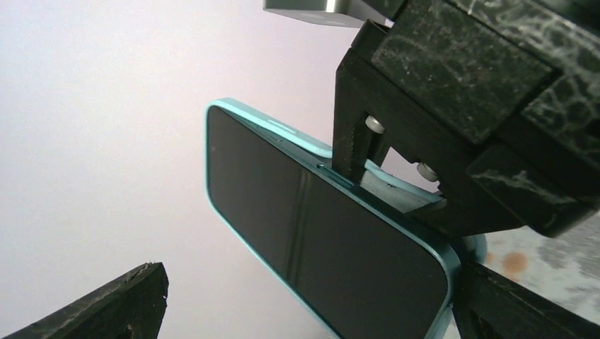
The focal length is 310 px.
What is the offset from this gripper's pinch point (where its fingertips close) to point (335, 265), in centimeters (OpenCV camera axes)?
(1.2, 0.4, 2.6)

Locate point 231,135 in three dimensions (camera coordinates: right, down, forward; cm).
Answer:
(-3.5, -1.7, 15.6)

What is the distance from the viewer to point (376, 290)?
10.9cm

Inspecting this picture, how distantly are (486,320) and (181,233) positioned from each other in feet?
1.405

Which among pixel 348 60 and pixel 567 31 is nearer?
pixel 567 31

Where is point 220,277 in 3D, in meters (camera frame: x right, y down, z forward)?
(-0.124, 0.167, 0.469)

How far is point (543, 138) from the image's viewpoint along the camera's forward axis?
0.049 metres

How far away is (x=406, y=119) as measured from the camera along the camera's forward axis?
0.263 feet

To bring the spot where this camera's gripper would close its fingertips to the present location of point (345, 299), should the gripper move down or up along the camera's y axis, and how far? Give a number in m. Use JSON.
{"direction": "down", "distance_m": 0.018}

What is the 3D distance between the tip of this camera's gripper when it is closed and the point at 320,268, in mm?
34

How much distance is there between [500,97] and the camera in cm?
5.1

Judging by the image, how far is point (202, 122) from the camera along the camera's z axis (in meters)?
0.418

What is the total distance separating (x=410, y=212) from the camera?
102mm

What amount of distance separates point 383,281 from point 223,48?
38.5cm

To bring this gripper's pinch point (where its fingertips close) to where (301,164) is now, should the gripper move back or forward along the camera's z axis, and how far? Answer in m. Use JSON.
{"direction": "forward", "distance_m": 0.027}

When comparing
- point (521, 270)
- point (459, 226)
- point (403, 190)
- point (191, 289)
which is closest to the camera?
point (459, 226)

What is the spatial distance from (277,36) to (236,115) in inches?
12.29

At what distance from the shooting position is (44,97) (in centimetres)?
37.1

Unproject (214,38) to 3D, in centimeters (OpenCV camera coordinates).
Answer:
(-11.5, -17.2, 40.2)

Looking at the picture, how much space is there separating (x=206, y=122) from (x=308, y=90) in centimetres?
29.6

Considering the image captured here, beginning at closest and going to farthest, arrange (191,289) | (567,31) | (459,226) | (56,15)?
(567,31), (459,226), (56,15), (191,289)

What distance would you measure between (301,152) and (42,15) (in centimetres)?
41.7

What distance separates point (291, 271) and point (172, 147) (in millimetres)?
328

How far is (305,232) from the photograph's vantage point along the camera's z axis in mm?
130

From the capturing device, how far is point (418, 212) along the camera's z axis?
0.097 metres

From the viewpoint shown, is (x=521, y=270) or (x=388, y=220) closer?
(x=388, y=220)

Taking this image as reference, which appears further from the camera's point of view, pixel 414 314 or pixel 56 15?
pixel 56 15
